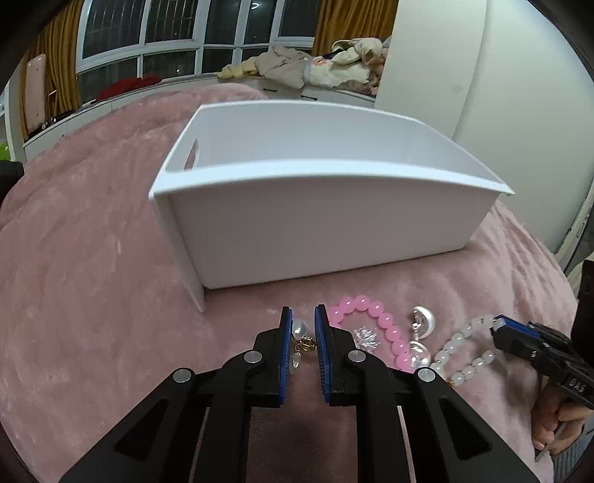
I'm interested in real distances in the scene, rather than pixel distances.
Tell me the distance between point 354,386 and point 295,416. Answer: approximately 59 mm
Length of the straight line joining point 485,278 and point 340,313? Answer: approximately 174 mm
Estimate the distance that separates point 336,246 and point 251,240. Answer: approximately 56 mm
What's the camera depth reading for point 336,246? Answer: approximately 146 mm
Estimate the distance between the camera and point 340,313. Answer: approximately 155 mm
